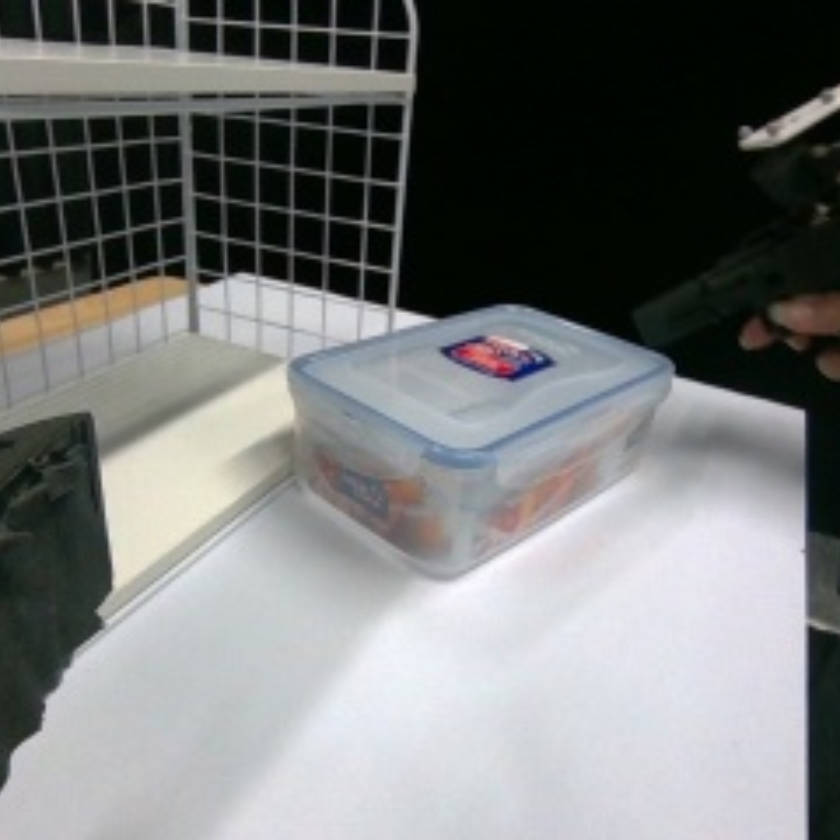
Q: Planning a pinch grasp: is the container narrower than the 0.3 meters finger gap?
A. No B. Yes
A: B
